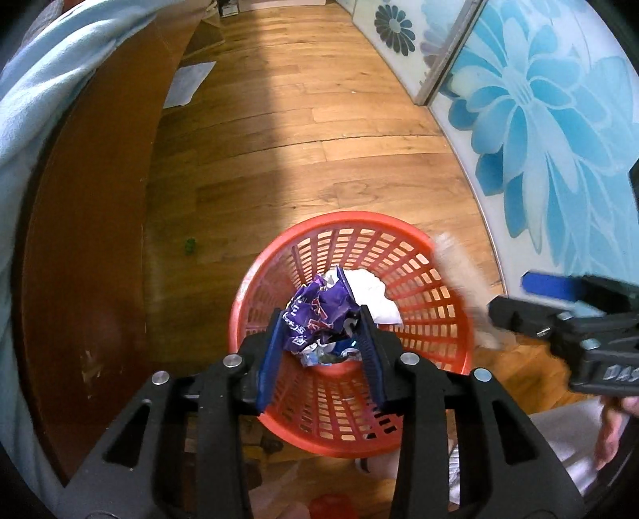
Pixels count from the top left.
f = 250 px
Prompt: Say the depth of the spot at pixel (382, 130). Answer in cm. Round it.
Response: Approx. 61 centimetres

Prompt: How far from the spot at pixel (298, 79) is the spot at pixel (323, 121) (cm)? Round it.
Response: Approx. 23 centimetres

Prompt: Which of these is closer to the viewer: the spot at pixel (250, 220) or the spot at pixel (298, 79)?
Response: The spot at pixel (250, 220)

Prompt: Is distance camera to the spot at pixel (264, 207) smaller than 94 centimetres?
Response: Yes

